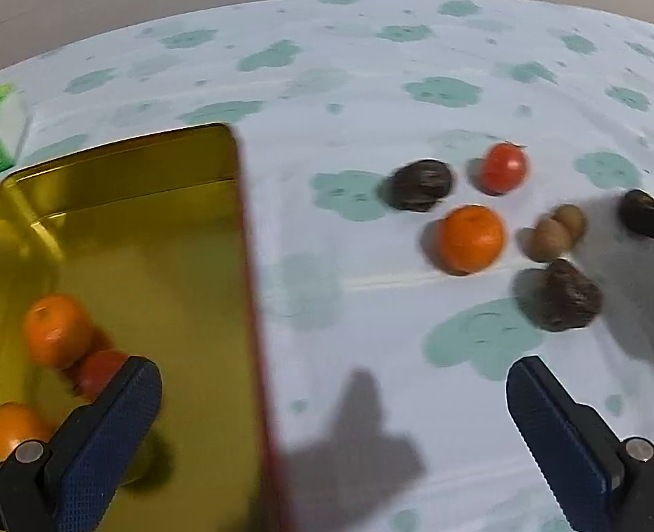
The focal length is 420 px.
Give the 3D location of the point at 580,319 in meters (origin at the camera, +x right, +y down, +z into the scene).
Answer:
(0.130, 0.029, 0.189)

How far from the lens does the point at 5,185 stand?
222 millimetres

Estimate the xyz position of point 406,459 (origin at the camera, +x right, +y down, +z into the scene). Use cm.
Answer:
(3.5, 8.8, 17.6)

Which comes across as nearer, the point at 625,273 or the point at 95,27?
the point at 625,273

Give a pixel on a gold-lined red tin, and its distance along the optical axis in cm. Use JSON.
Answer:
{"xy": [172, 254], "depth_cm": 24.5}

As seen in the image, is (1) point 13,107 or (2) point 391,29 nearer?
(1) point 13,107

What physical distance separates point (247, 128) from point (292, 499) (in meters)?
0.26

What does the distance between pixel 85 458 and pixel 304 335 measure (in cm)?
15.0

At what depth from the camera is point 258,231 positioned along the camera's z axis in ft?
0.83

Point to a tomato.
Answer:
(100,372)

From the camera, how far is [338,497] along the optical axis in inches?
6.58

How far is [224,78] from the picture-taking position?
0.36 meters

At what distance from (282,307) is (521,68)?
0.34 metres

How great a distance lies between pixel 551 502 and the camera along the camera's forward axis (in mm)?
156

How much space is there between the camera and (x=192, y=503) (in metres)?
0.17

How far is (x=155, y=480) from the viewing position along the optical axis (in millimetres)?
170

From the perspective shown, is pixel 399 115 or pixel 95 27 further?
pixel 95 27

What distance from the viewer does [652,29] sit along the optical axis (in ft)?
1.62

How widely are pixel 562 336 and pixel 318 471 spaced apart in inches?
5.71
